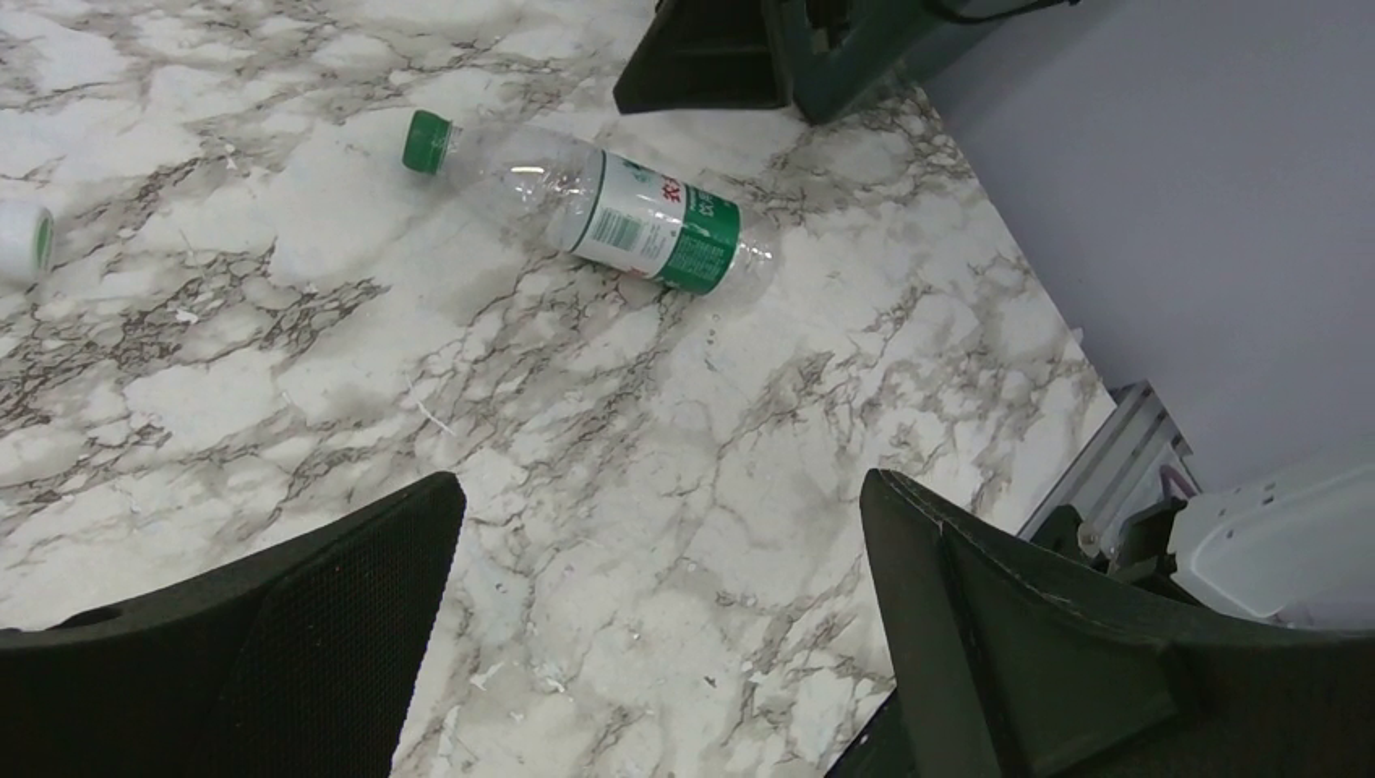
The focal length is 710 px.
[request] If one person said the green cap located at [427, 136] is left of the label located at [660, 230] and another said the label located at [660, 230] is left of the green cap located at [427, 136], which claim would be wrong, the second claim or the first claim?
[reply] the second claim
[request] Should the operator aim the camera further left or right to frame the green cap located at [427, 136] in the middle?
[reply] left
